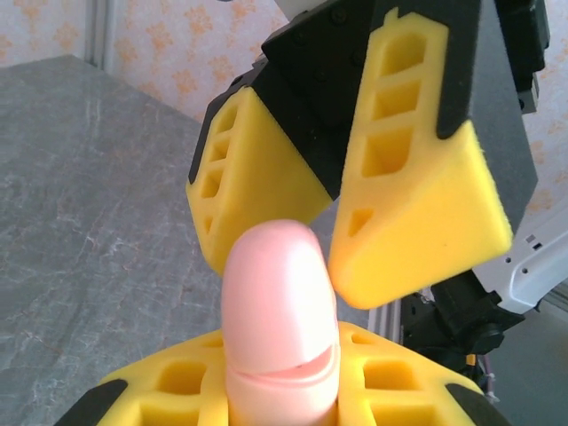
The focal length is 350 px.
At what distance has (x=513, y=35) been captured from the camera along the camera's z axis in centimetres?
9.8

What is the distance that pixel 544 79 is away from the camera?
533 millimetres

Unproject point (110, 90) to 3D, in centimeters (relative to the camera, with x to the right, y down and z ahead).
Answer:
(-32.0, -23.2, 65.5)

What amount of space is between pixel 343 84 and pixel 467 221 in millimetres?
78

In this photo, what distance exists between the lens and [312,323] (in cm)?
5.6

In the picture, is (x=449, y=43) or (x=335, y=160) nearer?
(x=449, y=43)

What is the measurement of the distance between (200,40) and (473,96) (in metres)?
0.711

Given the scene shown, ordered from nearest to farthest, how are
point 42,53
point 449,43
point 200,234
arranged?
1. point 449,43
2. point 200,234
3. point 42,53

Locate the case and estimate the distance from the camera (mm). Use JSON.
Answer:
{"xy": [280, 324], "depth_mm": 55}

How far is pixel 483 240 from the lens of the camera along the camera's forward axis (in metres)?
0.071

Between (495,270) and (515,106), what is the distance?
13.74 inches

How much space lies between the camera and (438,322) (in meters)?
0.436

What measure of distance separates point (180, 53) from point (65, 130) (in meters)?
0.288

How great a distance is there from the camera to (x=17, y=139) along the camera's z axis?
47.3 centimetres

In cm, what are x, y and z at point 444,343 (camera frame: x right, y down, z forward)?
(20.3, 16.0, 42.7)

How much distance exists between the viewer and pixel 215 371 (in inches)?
2.58

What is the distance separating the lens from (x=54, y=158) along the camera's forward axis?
0.475 meters

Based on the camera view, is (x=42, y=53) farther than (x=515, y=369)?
Yes
